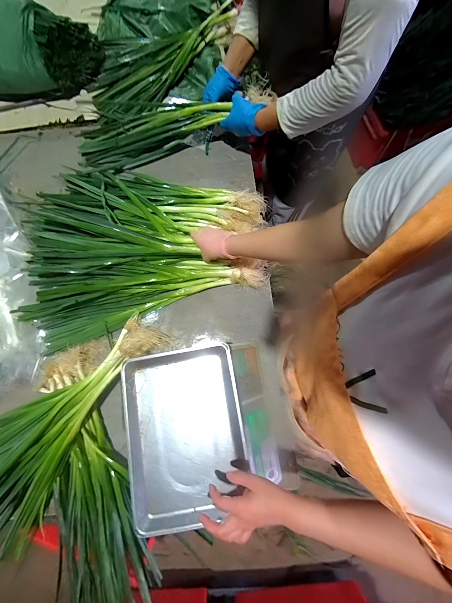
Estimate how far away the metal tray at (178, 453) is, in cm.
49.3
